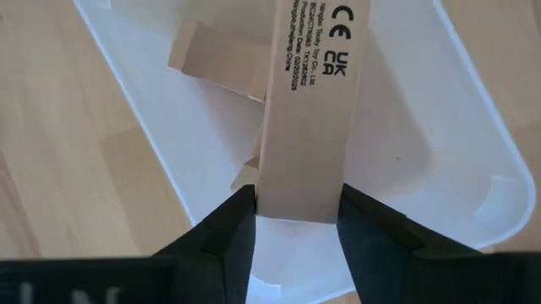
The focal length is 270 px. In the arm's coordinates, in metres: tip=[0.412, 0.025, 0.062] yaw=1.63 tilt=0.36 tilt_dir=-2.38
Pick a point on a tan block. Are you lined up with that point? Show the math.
Tan block: pixel (308, 110)
Going straight down, the gripper lands at: (297, 197)
Gap right in the picture ≈ 0.006 m
Gap up in the picture ≈ 0.034 m
Picture right, in the arm's axes = (cos(yaw), sin(yaw)) = (cos(1.63), sin(1.63)) = (-0.059, 0.998)
Picture up, in the arm's axes = (-sin(yaw), cos(yaw)) = (-0.998, -0.059)
Move = gap right × picture right + gap up × picture up = 0.006 × (-0.059, 0.998) + 0.034 × (-0.998, -0.059) = (-0.034, 0.004) m
Goal = tip + move = (0.412, 0.025) + (-0.034, 0.004) = (0.378, 0.029) m
Length of the move = √((-0.034)² + 0.004²) = 0.034 m
Lined up (within 0.02 m)? 0.034 ≥ 0.02, so no
